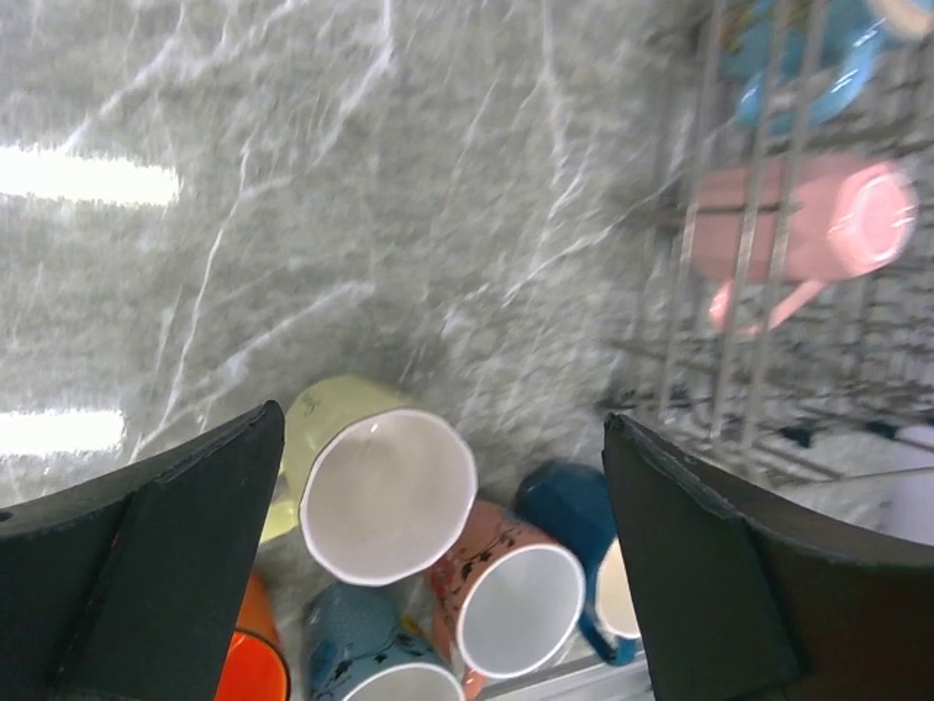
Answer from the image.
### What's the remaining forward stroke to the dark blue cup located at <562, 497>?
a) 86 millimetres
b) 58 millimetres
a

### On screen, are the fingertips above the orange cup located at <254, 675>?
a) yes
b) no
a

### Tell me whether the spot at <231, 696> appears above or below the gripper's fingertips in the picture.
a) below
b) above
a

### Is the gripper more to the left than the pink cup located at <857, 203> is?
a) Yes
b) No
a

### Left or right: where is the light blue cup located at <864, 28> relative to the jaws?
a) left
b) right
b

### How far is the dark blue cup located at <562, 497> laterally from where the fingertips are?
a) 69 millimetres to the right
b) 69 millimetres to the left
a

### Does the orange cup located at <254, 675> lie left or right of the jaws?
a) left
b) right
a

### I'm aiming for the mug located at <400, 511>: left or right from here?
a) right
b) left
b

